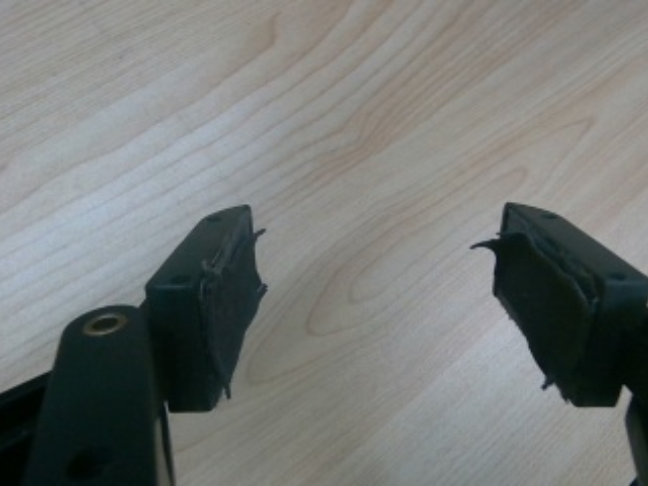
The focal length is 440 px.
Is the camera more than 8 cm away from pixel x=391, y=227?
Yes.

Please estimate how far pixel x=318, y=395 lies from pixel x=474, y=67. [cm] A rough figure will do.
About 17 cm.

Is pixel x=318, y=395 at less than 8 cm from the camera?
No.

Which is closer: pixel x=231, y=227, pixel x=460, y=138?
Pixel x=231, y=227.

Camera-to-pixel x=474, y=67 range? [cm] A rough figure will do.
About 21 cm.

